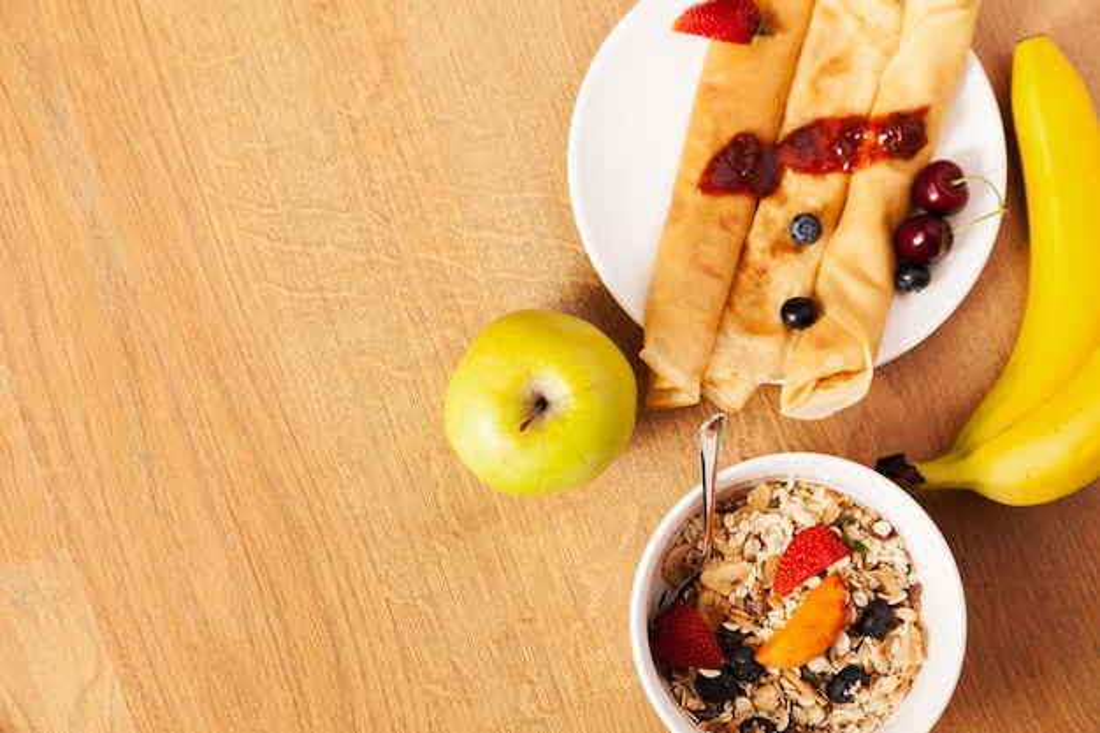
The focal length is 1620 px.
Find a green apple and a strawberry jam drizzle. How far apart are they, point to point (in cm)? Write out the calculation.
Green apple: at (540, 403), depth: about 65.2 cm
Strawberry jam drizzle: at (814, 152), depth: about 68.4 cm
Gap across the image: about 15.6 cm
Depth gap = 68.4 - 65.2 = 3.2 cm
Total distance = sqrt(gap across the image^2 + depth gap^2) = sqrt(15.6^2 + 3.2^2) = 15.9 cm
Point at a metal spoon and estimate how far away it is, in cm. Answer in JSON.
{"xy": [709, 491], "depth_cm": 65.5}
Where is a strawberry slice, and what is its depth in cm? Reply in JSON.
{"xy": [807, 558], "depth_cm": 66.0}
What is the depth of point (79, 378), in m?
0.71
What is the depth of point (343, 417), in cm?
70.9
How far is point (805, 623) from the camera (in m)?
0.66
